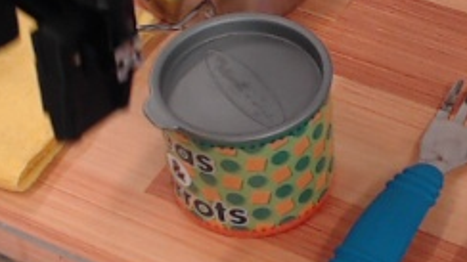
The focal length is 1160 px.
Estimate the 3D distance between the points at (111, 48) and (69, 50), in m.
0.012
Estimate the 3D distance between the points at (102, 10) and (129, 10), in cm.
1.8
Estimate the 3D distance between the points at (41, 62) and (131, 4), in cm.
3.2
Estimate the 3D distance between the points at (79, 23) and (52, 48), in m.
0.011
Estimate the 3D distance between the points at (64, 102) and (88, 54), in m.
0.019
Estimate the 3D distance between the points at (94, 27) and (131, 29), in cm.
1.1
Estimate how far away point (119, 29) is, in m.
0.336
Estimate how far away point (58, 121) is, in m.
0.362
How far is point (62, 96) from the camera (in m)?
0.348
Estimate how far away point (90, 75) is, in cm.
34.6
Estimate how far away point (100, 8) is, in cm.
32.8
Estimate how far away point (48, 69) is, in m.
0.344
